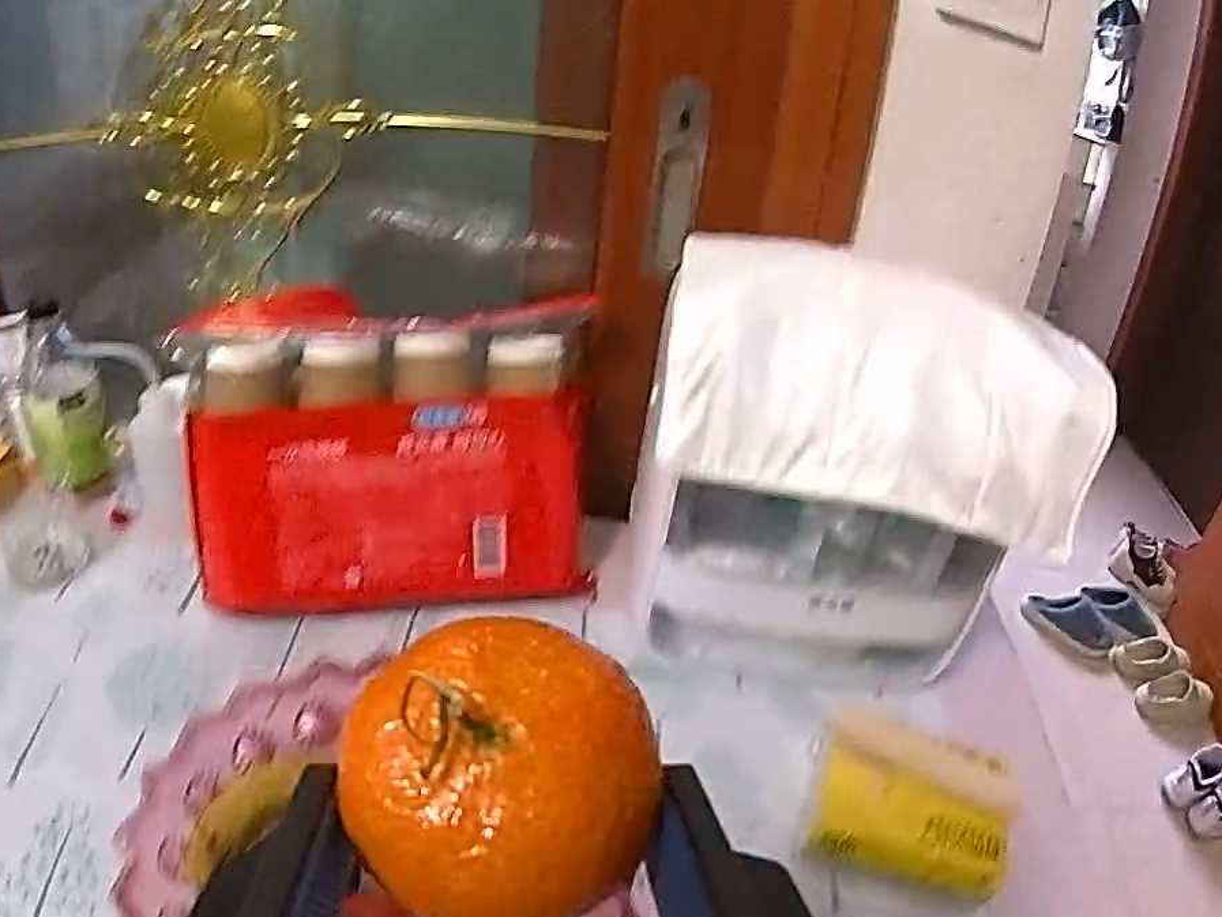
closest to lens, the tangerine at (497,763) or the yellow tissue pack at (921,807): tangerine
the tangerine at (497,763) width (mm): 44
